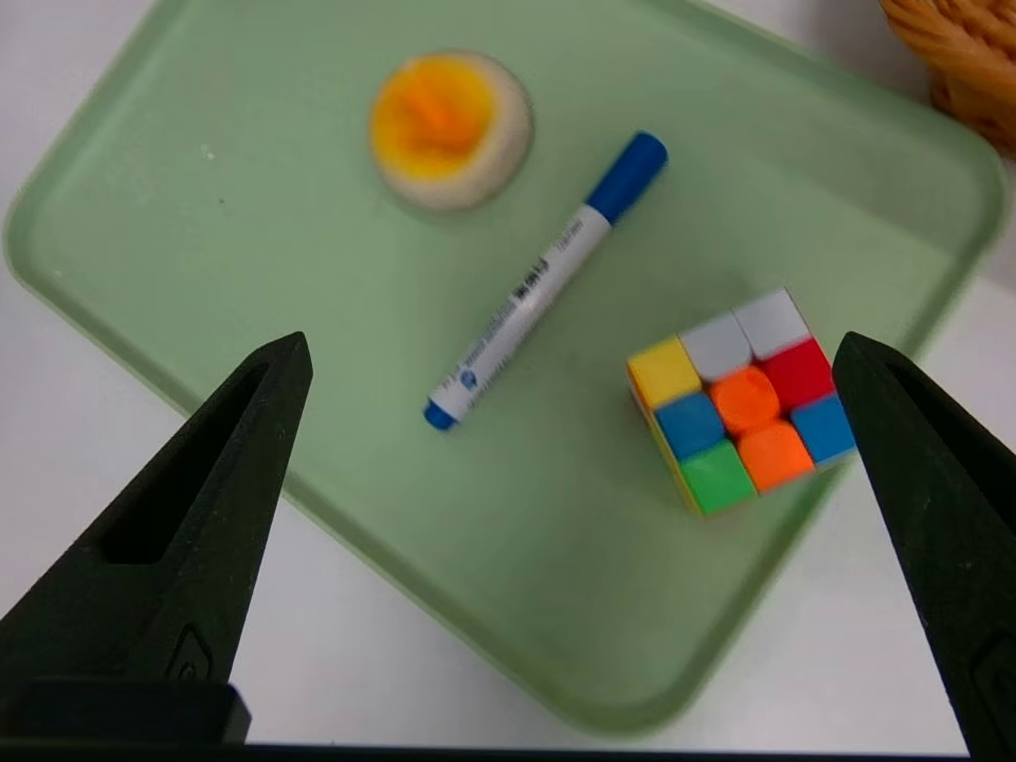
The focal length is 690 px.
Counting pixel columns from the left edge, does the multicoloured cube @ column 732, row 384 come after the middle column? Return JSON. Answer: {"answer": "yes"}
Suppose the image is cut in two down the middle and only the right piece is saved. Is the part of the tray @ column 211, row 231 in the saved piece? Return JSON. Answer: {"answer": "no"}
